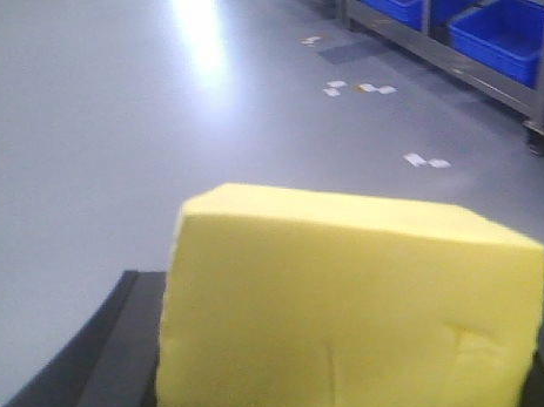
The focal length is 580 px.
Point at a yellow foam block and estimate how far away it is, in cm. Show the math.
Pixel: (340, 321)
Opposite edges: (164, 314), (535, 344)
Size in pixels = sqrt((535 - 164)^2 + (344 - 314)^2) = 372 px
Real size: about 5.7 cm
Distance = focal length * real size / size in pixels = 580 * 5.7 / 372 = 8.9 cm
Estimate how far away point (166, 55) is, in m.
2.806
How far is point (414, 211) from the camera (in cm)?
9.9
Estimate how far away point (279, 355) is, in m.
0.091
